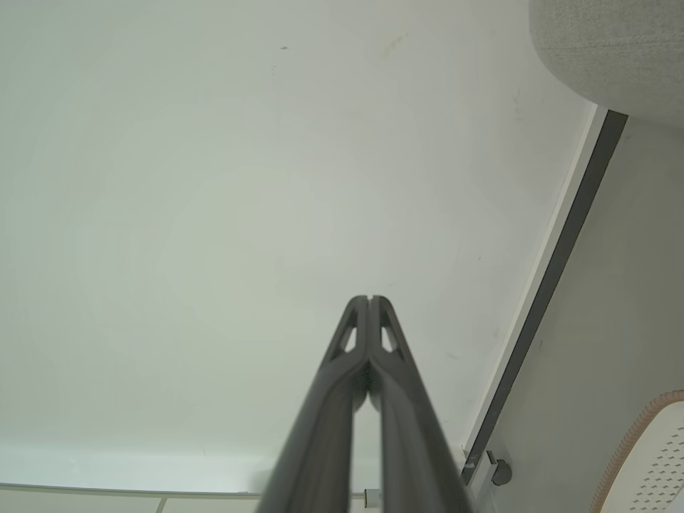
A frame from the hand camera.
Input: Which is the closer of the two, the surface at (505, 290) or the surface at (229, 73)?
Output: The surface at (229, 73)
Input: How far does the surface at (182, 291) lie from the point of view of this shot?
Output: 0.753 m
Input: Which is further into the scene, the surface at (482, 153) or the surface at (157, 360)?
Output: The surface at (157, 360)
Input: If I'm looking through this camera, how far away is the surface at (271, 350)?
Output: 0.828 m
